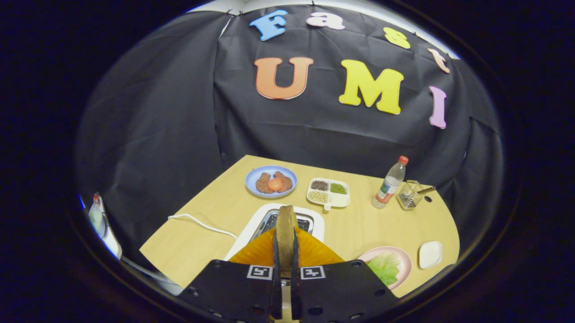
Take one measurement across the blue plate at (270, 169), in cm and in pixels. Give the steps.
Real size ≈ 20.3 cm
Edge pixels: (245, 182), (297, 182)
Size in pixels = 297 - 245 = 52 px
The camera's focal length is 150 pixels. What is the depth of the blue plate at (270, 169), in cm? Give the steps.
Distance = focal length · real size / size in pixels = 150 · 20.3 / 52 = 58.6 cm
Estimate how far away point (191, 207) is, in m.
0.379
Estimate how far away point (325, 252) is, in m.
0.087
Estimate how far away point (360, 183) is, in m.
0.620
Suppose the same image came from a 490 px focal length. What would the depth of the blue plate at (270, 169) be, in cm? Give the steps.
Distance = focal length · real size / size in pixels = 490 · 20.3 / 52 = 191.3 cm
